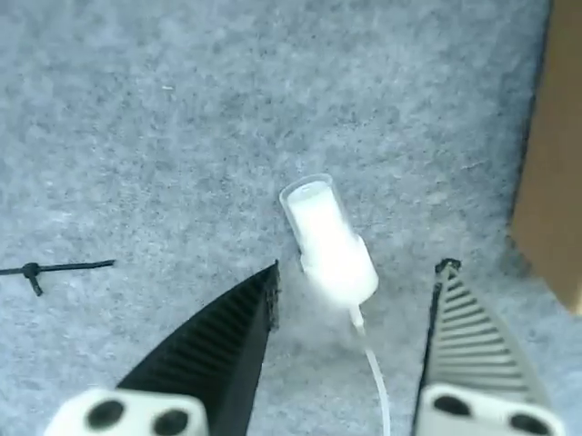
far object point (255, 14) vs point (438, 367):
point (255, 14)
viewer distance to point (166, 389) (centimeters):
8.4
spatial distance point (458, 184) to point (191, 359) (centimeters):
9.6
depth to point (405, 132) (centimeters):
12.4
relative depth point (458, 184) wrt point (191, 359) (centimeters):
3.9
